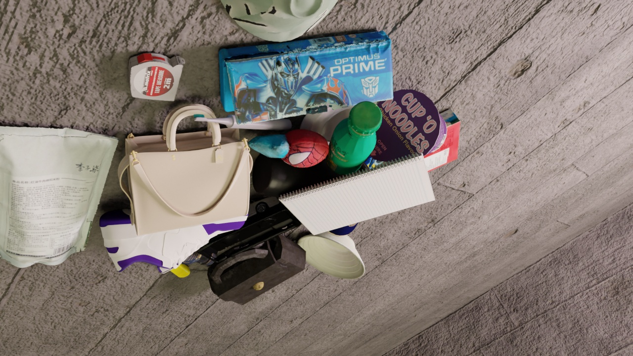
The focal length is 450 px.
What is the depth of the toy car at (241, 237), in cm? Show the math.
Edges: (193, 255), (290, 212)
Physical span: about 20.7 cm
Span in the image = sqrt((290 - 193)^2 + (255 - 212)^2) = 106 px
Distance = focal length * physical span / span in the image = 450 * 20.7 / 106 = 87.9 cm
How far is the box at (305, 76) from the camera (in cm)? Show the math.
Edges: (220, 87), (391, 67)
Physical span: about 23.9 cm
Span in the image = sqrt((391 - 220)^2 + (87 - 67)^2) = 172 px
Distance = focal length * physical span / span in the image = 450 * 23.9 / 172 = 62.5 cm
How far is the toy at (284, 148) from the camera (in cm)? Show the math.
Edges: (250, 148), (325, 139)
Physical span: about 12.0 cm
Span in the image = sqrt((325 - 250)^2 + (148 - 139)^2) = 76 px
Distance = focal length * physical span / span in the image = 450 * 12.0 / 76 = 71.1 cm
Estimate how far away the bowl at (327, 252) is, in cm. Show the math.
Edges: (297, 244), (360, 255)
Physical span: about 15.4 cm
Span in the image = sqrt((360 - 297)^2 + (255 - 244)^2) = 64 px
Distance = focal length * physical span / span in the image = 450 * 15.4 / 64 = 108.3 cm
